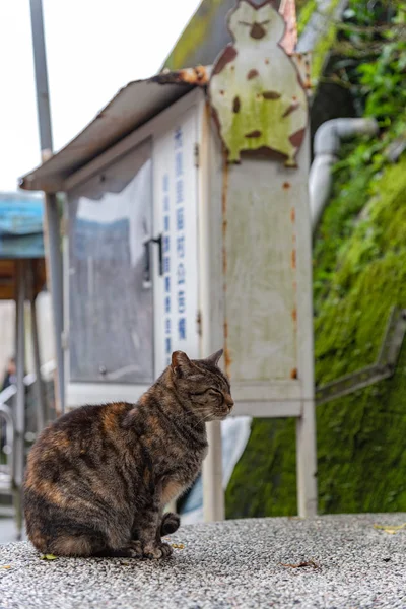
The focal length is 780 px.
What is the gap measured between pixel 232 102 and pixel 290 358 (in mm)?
1499

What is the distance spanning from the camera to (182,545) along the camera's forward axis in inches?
139

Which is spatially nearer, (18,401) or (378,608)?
(378,608)

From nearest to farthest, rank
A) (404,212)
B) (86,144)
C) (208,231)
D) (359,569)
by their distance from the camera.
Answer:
(359,569), (208,231), (86,144), (404,212)

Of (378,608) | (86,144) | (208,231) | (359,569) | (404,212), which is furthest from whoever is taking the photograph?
(404,212)

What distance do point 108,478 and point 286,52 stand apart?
107 inches

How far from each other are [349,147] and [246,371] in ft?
14.7

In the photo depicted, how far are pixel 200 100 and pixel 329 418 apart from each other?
273 cm

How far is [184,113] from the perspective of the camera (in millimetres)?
4535

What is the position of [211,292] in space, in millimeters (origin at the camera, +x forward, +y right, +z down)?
(4285, 47, -64)

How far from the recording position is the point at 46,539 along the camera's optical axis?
3.14 metres

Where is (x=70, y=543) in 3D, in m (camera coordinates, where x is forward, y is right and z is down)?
(3.11, -0.53, 0.95)

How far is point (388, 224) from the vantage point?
6621 millimetres

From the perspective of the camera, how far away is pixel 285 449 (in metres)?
6.04

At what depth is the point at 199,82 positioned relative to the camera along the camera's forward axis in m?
4.32

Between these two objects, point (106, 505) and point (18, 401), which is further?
point (18, 401)

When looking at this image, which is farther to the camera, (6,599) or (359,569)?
(359,569)

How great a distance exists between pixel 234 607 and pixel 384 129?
6.83 metres

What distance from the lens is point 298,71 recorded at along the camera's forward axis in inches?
180

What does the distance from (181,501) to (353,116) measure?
496 centimetres

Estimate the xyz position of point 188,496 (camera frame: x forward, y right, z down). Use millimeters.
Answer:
(6215, -117, 1525)

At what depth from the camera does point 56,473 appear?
3.15 metres

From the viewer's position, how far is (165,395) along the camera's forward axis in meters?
3.29
